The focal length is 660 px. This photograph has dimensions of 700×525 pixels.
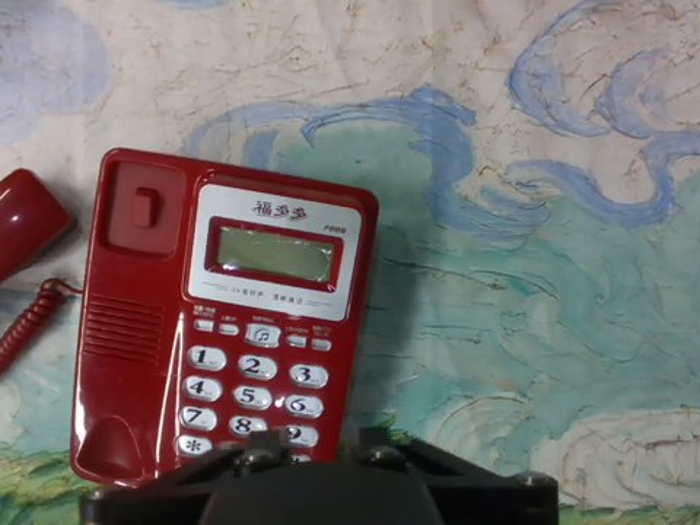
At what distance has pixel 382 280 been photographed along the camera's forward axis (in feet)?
1.37

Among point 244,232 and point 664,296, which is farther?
point 664,296

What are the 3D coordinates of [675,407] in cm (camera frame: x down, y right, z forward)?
(9.0, 20.2, 41.7)

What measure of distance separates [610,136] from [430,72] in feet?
0.39

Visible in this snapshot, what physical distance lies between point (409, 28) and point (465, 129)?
7.3 cm

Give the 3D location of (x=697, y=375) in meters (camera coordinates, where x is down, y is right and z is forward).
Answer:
(0.070, 0.215, 0.417)

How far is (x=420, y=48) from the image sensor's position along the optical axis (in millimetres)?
418

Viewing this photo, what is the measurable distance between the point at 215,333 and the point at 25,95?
0.20 metres

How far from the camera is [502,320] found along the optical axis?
417 mm

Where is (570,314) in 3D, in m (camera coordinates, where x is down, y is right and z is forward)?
(0.032, 0.138, 0.417)

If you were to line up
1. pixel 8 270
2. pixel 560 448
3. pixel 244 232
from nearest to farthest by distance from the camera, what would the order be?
pixel 244 232, pixel 8 270, pixel 560 448

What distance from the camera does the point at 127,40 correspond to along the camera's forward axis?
0.42m

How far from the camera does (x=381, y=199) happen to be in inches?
16.44

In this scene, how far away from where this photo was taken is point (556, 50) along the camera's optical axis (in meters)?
0.42

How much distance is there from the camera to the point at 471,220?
0.42m

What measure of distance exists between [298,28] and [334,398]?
0.23m

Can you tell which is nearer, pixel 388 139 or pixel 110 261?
pixel 110 261

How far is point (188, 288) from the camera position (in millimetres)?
368

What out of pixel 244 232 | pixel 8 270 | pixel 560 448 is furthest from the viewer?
pixel 560 448

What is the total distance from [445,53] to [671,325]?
0.22 m

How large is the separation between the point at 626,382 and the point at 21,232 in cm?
37.9

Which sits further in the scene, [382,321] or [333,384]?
[382,321]

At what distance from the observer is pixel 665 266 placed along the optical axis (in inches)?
16.45
